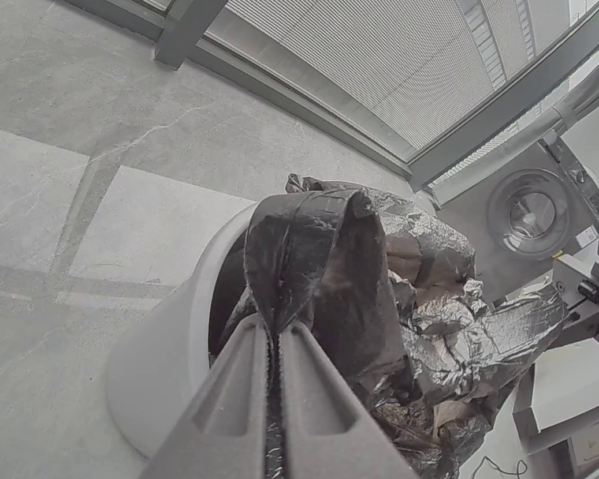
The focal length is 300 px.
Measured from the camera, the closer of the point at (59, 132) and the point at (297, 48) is the point at (59, 132).
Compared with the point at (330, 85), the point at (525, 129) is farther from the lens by 44.7 centimetres.
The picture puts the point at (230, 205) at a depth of 52.8 centimetres.
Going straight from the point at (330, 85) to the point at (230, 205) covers 68.0 centimetres.
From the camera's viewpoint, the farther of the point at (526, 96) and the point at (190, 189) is the point at (526, 96).
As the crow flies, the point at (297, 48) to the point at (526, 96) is 122.3 centimetres.
